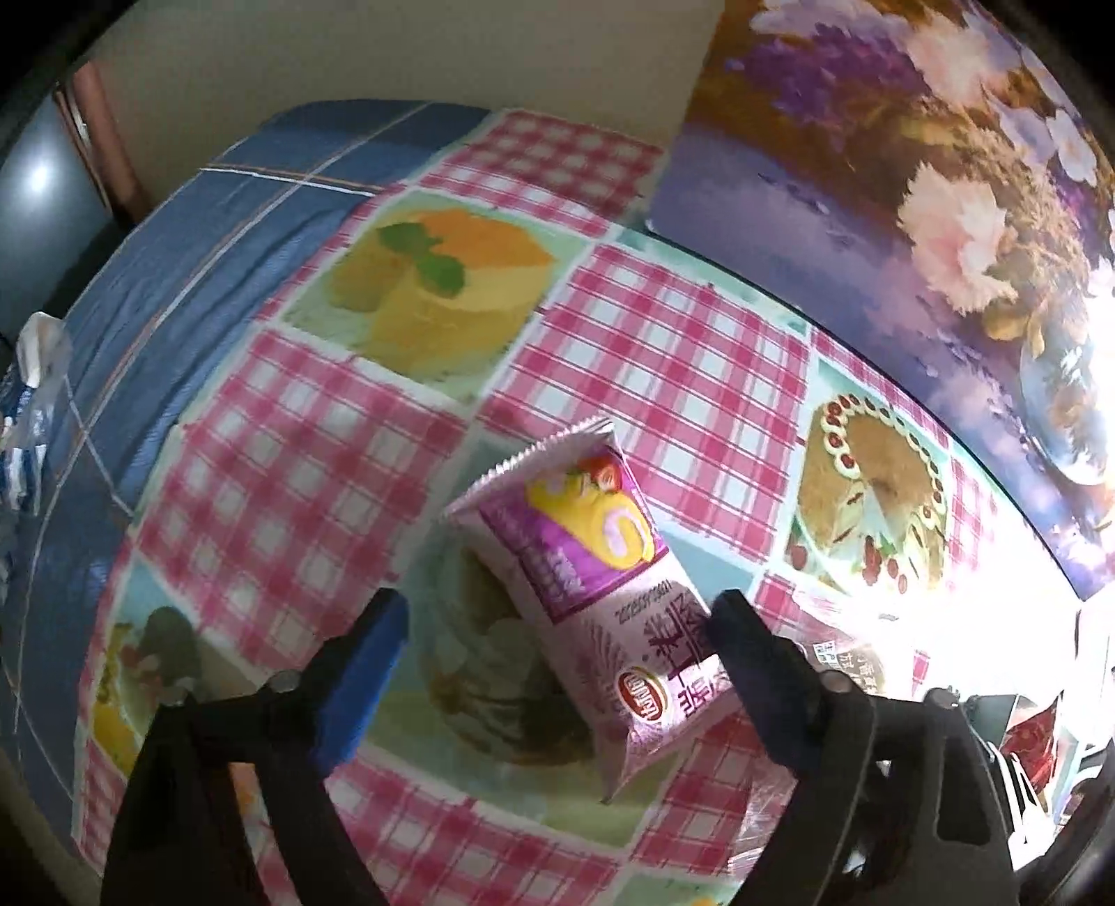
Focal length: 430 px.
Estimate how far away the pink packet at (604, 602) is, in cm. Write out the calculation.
Actual size ≈ 4.5 cm
Opposite edges: (540, 639), (678, 561)
Apparent size = √((678 - 540)² + (639 - 561)²) = 159 px
Depth = focal length × actual size / apparent size = 430 × 4.5 / 159 = 12.2 cm
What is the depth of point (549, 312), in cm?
17.7
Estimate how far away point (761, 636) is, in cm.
8.4
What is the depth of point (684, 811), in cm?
11.6
